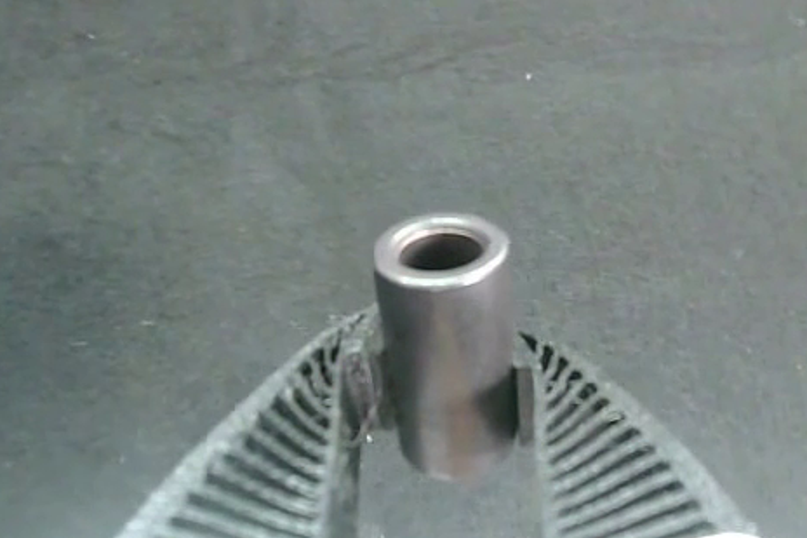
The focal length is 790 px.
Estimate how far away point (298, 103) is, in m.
0.235
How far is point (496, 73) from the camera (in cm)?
26.6
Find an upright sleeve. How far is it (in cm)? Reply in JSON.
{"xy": [442, 319], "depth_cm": 11.1}
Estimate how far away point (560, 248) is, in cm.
25.2
